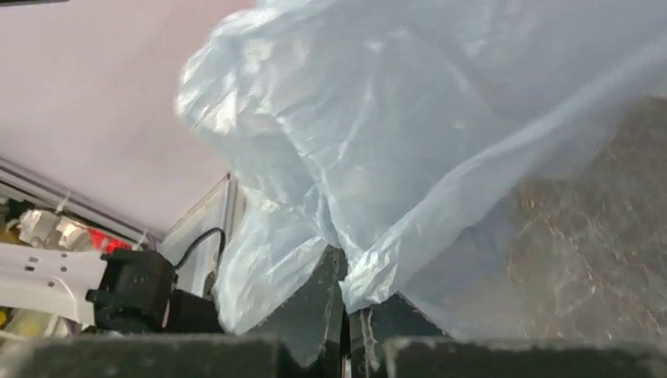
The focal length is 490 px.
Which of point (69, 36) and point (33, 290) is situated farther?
point (69, 36)

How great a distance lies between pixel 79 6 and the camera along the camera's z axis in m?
0.628

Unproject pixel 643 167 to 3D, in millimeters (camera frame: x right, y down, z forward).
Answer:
(193, -13, 293)

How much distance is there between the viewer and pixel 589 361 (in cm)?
3.2

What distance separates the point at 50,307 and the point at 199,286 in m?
0.226

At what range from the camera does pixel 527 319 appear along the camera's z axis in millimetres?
303

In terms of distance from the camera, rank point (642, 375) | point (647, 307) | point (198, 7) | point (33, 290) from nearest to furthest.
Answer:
point (642, 375), point (647, 307), point (33, 290), point (198, 7)

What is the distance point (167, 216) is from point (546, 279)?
28.97 inches

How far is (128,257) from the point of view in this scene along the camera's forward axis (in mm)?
523

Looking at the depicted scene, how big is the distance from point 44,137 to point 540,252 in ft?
2.430

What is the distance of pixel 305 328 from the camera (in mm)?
81

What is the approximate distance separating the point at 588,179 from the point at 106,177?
74.8 centimetres

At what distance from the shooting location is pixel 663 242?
0.264 metres

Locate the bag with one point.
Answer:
(464, 91)

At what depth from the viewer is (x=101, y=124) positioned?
2.475 feet

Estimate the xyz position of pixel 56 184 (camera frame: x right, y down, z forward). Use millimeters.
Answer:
(-460, -7, 829)

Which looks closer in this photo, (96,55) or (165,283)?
(165,283)

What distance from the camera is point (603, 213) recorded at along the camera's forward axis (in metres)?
0.299
